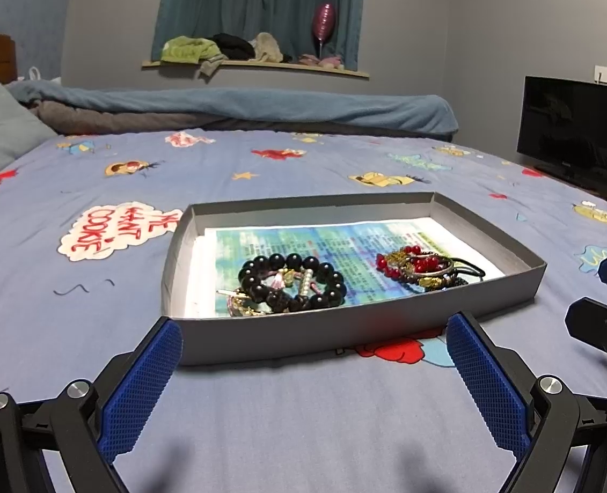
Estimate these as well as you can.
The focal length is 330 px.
Query: Which is further into the scene, the point at (231, 0) or the point at (408, 156)?
Result: the point at (231, 0)
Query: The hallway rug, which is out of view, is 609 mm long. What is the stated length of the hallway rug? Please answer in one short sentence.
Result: The hallway rug is stated to be 609 mm long.
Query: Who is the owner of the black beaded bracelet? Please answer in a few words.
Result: The photo cannot tell.
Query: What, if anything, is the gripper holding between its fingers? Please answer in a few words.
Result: Nothing at all.
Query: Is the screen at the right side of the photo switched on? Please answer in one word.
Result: No
Query: Quick one: the point at (331, 354) or the cartoon-print bed sheet at pixel (315, 435), which is farther out from the camera?
Result: the point at (331, 354)
